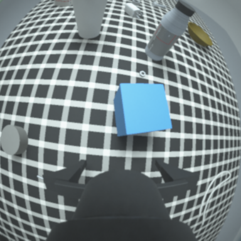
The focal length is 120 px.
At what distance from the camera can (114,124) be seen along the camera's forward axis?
0.17 metres

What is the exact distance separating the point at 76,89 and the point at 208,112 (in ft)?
0.93

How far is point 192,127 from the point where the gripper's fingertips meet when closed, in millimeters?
164

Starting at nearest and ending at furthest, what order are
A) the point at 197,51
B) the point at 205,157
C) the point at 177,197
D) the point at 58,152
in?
the point at 58,152
the point at 177,197
the point at 205,157
the point at 197,51

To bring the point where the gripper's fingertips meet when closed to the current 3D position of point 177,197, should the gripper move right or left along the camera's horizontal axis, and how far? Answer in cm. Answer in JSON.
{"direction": "right", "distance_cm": 11.2}

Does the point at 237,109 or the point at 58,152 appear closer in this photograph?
the point at 58,152

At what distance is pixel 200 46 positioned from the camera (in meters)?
0.27

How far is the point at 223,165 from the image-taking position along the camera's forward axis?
0.692ft

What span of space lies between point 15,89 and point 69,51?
0.13 metres

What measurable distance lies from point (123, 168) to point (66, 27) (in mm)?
317

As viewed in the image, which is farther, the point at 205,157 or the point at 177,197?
the point at 205,157

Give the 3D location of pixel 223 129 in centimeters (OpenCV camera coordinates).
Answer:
(27.5, 2.4, 22.8)

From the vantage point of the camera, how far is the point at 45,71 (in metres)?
0.17

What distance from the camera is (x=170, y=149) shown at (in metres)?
0.19

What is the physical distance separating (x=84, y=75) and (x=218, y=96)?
1.129 feet

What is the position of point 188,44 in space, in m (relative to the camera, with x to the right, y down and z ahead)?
(0.205, -0.229, 0.257)

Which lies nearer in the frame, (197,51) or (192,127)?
(192,127)

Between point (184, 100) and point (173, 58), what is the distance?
0.352 feet

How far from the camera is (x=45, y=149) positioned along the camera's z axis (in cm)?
14.8

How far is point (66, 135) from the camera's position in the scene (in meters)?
0.16

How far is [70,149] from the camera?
0.16 m

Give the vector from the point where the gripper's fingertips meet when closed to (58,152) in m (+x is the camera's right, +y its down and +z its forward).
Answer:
(-0.093, -0.004, 0.017)

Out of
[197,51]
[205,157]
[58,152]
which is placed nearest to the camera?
[58,152]

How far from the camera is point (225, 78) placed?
0.910 ft

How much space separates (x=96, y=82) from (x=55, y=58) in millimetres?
99

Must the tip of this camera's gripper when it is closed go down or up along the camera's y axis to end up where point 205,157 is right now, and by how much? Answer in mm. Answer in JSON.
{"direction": "down", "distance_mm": 30}

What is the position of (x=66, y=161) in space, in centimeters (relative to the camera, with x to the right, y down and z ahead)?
(-7.9, 6.0, 15.1)
